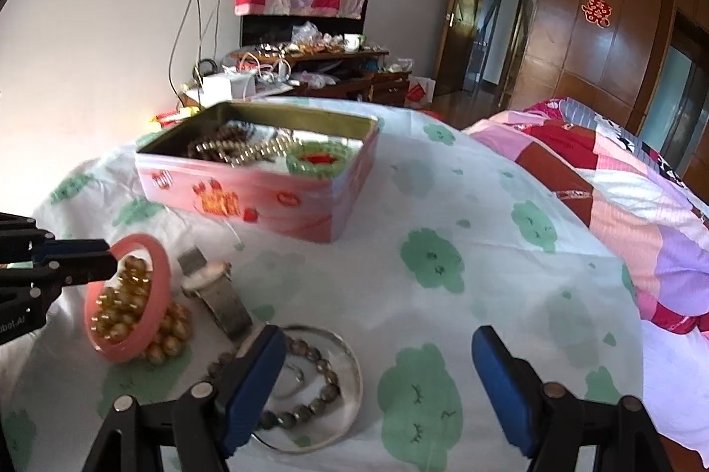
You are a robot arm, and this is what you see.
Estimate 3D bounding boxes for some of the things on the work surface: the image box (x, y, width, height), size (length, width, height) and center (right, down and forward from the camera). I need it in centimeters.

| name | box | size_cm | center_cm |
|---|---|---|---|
| silver wristwatch | [178, 247, 75, 100] | [6.1, 2.4, 2.8] | [-8.1, 3.1, 15.2] |

